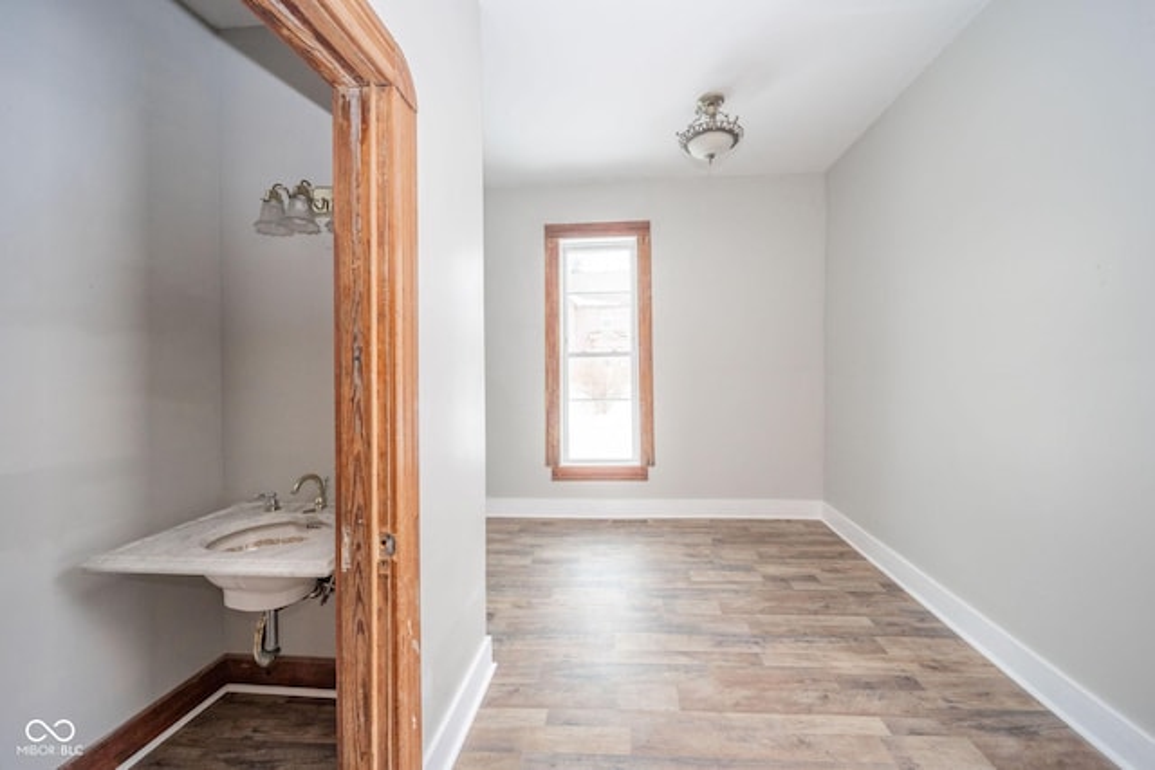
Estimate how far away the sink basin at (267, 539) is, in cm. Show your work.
Edge pixels: (206, 547), (327, 527)
True size ≈ 43.0 cm
Size in the image = √((327 - 206)² + (547 - 527)²) = 123 px
Focal length ≈ 490 px
Depth = focal length · true size / size in the image = 490 · 43.0 / 123 = 171.3 cm
